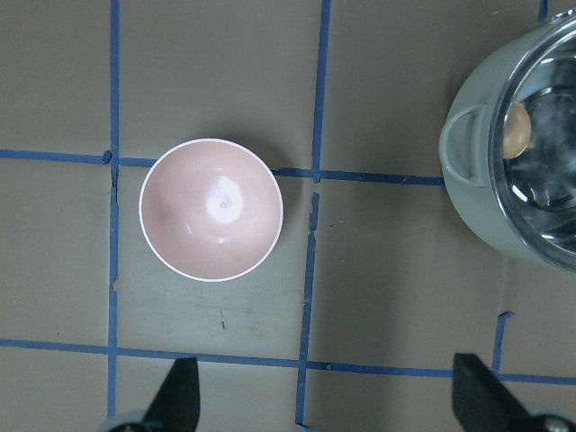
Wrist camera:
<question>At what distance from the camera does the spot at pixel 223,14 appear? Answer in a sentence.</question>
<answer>From the lens, the spot at pixel 223,14 is about 472 mm away.</answer>
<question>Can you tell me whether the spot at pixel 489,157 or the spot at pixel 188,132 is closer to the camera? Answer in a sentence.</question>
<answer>When the spot at pixel 489,157 and the spot at pixel 188,132 are compared by distance to the camera, the closer is the spot at pixel 489,157.</answer>
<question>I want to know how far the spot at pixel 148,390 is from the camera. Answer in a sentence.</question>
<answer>The depth of the spot at pixel 148,390 is 531 mm.</answer>
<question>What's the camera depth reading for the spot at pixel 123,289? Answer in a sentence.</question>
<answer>From where the picture was taken, the spot at pixel 123,289 is about 515 mm away.</answer>
